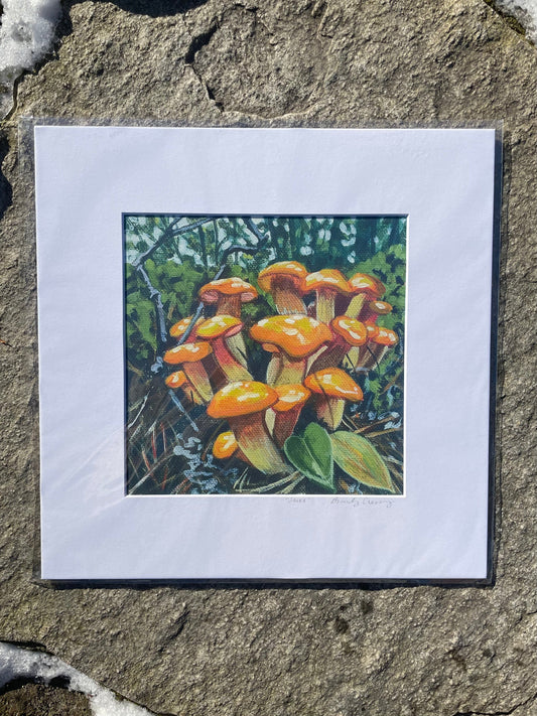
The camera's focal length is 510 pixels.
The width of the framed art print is 32.3 cm.
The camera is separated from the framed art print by 34.2 cm.
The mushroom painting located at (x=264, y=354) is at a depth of 34.2 cm.
